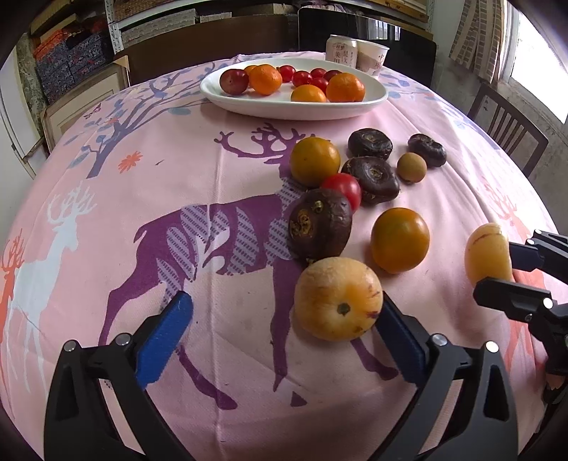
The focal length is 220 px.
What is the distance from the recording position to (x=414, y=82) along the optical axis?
347 millimetres

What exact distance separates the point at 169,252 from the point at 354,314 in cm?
11.5

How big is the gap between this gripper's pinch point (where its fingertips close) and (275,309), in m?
0.020

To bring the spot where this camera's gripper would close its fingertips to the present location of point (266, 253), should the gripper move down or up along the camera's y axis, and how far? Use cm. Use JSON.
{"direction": "up", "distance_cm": 2.3}

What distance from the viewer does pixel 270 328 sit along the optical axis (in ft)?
0.346

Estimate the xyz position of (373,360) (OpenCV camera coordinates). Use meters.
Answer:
(0.049, 0.066, 0.093)

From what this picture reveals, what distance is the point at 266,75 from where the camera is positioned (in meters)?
0.219

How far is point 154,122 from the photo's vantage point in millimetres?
231

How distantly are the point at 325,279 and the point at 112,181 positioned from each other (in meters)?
0.219

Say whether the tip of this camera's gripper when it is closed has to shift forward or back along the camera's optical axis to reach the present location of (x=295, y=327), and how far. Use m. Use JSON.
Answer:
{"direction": "back", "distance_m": 0.025}

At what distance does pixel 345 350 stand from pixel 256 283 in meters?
0.061

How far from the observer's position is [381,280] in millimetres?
119

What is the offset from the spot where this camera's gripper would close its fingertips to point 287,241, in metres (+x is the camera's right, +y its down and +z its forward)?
(0.004, -0.030, 0.005)

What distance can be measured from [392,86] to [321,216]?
411 millimetres

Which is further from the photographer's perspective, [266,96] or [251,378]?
[266,96]

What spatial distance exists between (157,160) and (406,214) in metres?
0.213

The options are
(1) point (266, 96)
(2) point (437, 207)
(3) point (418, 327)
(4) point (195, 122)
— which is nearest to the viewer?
(3) point (418, 327)

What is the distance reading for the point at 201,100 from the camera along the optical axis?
0.858 feet

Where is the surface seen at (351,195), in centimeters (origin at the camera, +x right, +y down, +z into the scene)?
(4.3, -2.3, 12.7)

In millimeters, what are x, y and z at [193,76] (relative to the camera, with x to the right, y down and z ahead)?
(-185, -334, 348)

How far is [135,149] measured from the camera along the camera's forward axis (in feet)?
0.649

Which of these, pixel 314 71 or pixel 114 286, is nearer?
pixel 114 286

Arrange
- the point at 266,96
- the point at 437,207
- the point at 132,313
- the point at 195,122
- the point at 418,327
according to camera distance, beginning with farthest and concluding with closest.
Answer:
the point at 266,96 → the point at 195,122 → the point at 437,207 → the point at 132,313 → the point at 418,327

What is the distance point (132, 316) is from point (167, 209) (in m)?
0.083

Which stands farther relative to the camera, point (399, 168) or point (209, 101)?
point (209, 101)

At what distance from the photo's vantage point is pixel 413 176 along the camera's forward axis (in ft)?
0.515

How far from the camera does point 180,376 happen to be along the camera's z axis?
3.47 inches
